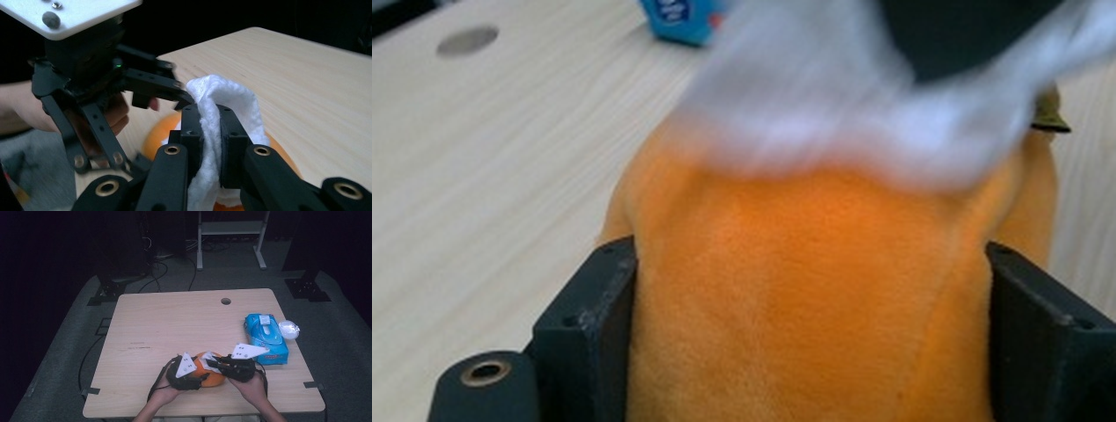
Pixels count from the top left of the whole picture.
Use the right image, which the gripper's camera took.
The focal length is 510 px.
Identify the one closer to the camera: the surface at 663,15 or the round orange plush toy located at 822,342.
1: the round orange plush toy located at 822,342 2: the surface at 663,15
Answer: 1
Say the depth of the surface at 798,198.
1: 0.08 m 2: 0.15 m 3: 0.27 m
Answer: 1
Estimate the distance from the camera to the surface at 829,418.
1: 0.03 m 2: 0.02 m 3: 0.07 m
Answer: 3
For this photo, is the surface at 1031,359 or the surface at 493,207 closer to the camera?
1: the surface at 493,207 2: the surface at 1031,359
Answer: 2
